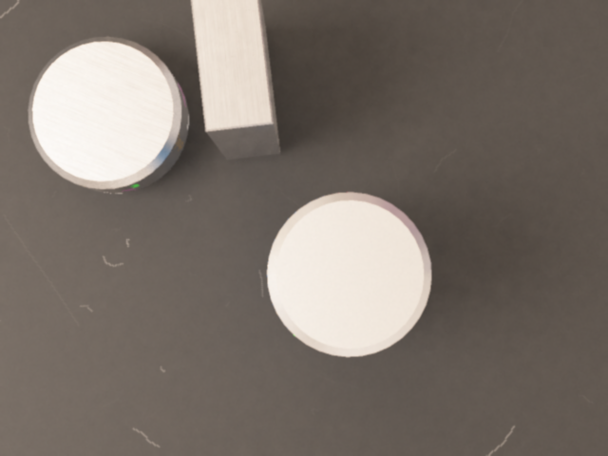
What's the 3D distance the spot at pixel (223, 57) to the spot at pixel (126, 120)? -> 89mm
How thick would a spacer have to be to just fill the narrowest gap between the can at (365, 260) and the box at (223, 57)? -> 41mm
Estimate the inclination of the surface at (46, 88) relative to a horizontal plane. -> 0 degrees
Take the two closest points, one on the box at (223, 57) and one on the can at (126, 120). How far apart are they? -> 19mm
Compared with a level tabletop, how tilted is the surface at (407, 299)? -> 0 degrees
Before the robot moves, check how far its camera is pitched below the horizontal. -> 87 degrees
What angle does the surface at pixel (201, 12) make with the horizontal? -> 0 degrees
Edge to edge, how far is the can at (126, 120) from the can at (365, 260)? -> 78mm
